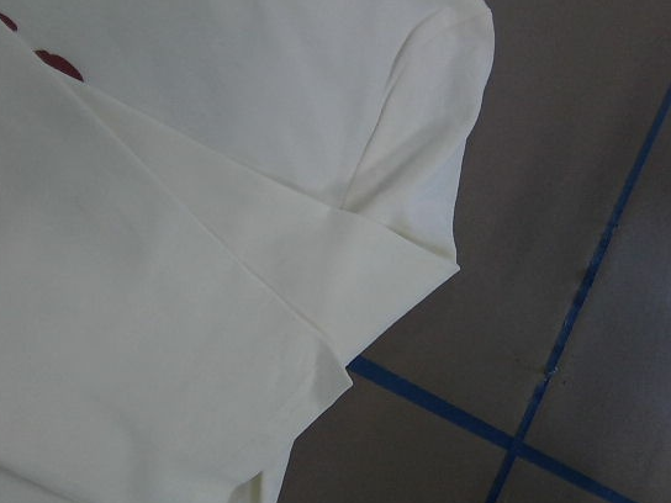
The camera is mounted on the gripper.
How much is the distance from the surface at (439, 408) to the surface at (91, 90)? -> 279 mm
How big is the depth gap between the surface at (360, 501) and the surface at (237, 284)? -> 48 mm
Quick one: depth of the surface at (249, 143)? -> 307 mm
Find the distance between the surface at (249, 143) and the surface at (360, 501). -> 221 mm
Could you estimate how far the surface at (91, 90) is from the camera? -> 268 mm
